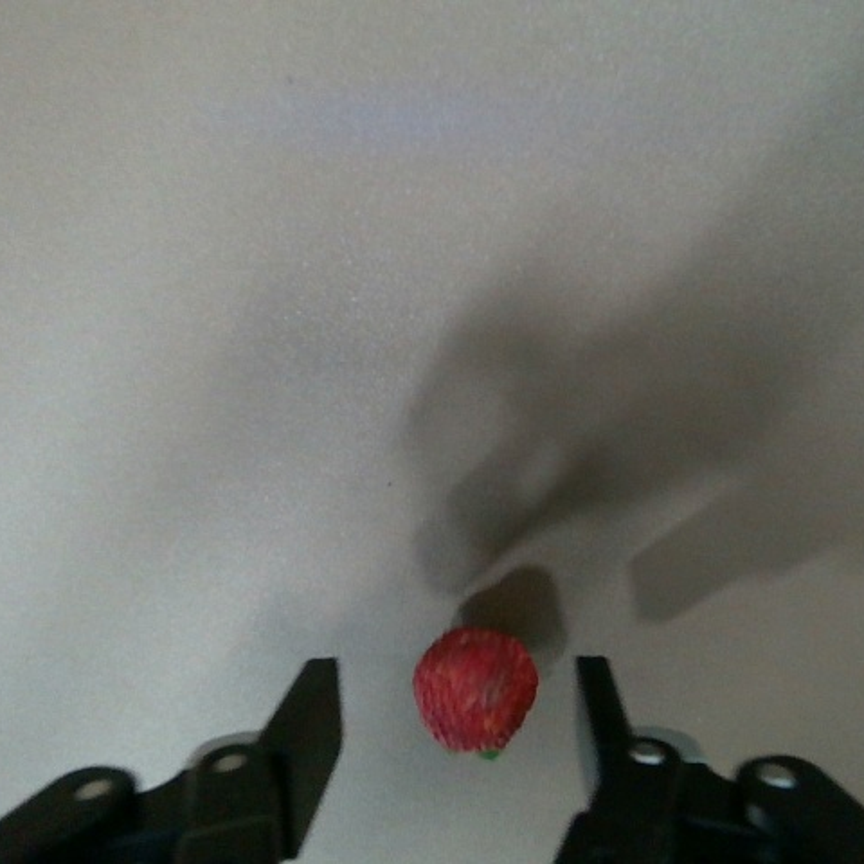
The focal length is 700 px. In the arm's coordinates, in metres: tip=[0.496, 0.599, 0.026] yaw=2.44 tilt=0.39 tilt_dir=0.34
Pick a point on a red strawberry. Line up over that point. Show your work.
Red strawberry: pixel (476, 679)
Going straight down, the gripper lands at: (457, 688)
Error right in the picture ≈ 0.006 m
Error up in the picture ≈ 0.009 m
Picture right, in the arm's axes = (cos(yaw), sin(yaw)) = (cos(2.44), sin(2.44)) = (-0.764, 0.645)
Picture up, in the arm's axes = (-sin(yaw), cos(yaw)) = (-0.645, -0.764)
Move = error right · picture right + error up · picture up = 0.006 · (-0.764, 0.645) + 0.009 · (-0.645, -0.764) = (-0.010, -0.003) m
Goal = tip + move = (0.496, 0.599) + (-0.010, -0.003) = (0.486, 0.596) m
Distance to move = √((-0.010)² + (-0.003)²) = 0.010 m
Lined up to begin with (within 0.02 m)? 0.010 < 0.02, so yes
